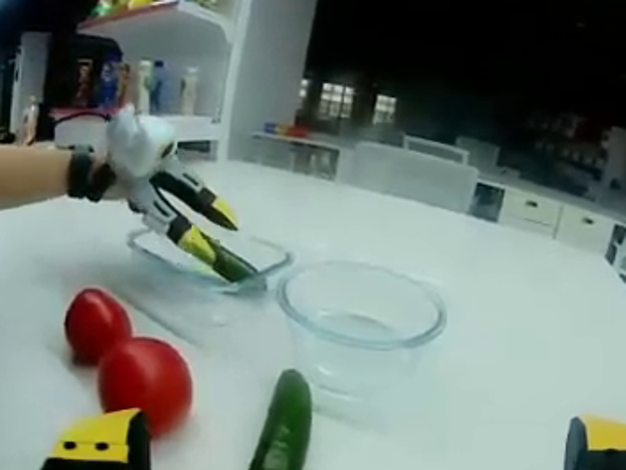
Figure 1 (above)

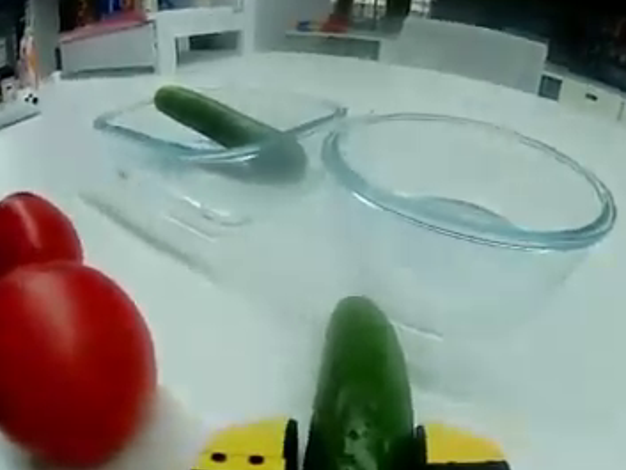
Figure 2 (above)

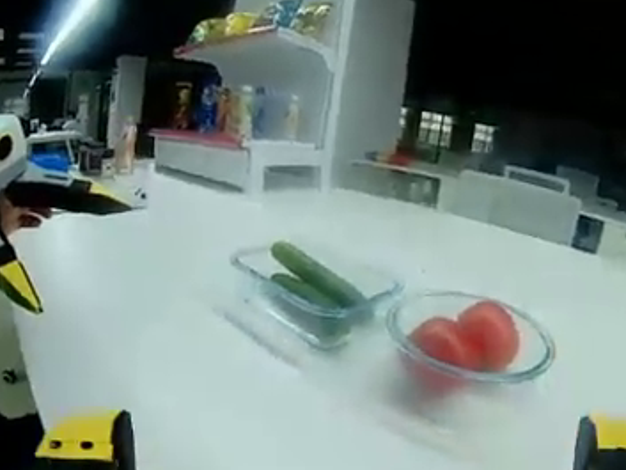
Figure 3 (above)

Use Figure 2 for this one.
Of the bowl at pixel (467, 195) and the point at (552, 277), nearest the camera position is the point at (552, 277).
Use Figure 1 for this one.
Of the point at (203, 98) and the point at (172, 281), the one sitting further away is the point at (203, 98).
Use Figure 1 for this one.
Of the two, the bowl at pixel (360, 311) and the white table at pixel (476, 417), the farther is the bowl.
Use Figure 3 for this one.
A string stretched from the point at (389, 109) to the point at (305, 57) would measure 2591 millimeters.
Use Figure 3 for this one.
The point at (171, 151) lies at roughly 1457 millimeters from the camera.
